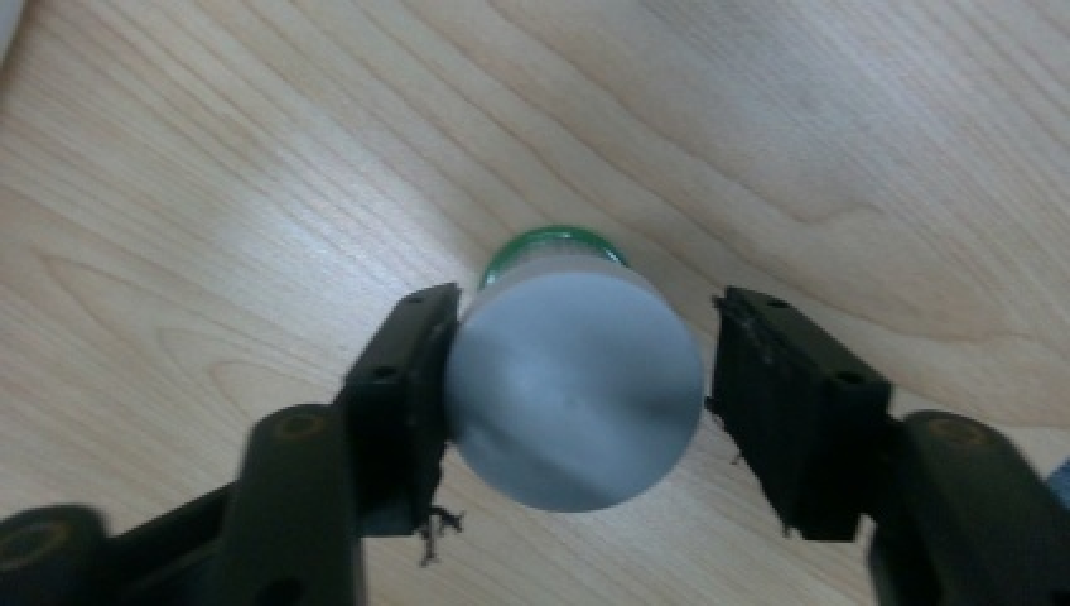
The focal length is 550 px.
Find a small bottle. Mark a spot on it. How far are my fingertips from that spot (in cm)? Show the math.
Where the fingertips would meet: pixel (577, 334), depth ≈ 11.2 cm
Small bottle: pixel (574, 364), depth ≈ 6.9 cm
Forward = object depth - fingertip depth = 6.9 - 11.2 = -4.3 cm
Right of the fingertips ≈ -0.4 cm
Down from the fingertips ≈ 0.1 cm
Straight-line distance = √(forward² + right² + down²) = √((-4.3)² + (-0.4)² + 0.1²) = 4.3 cm
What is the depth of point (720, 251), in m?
0.133
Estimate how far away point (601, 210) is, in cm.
13.0
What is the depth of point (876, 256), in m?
0.133
